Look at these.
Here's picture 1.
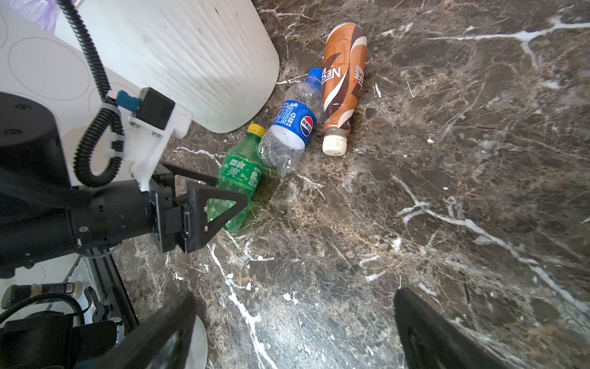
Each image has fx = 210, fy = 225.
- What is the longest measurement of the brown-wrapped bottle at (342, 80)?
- 16.9 cm
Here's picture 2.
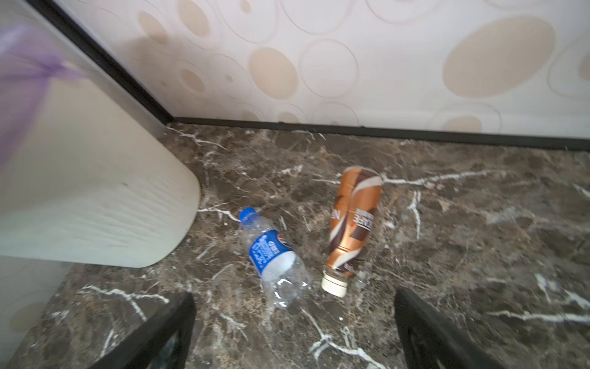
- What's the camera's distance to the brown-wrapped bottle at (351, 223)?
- 27.3 cm
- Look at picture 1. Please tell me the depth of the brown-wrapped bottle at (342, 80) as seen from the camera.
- 26.8 cm
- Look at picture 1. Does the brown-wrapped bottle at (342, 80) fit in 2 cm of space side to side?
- No
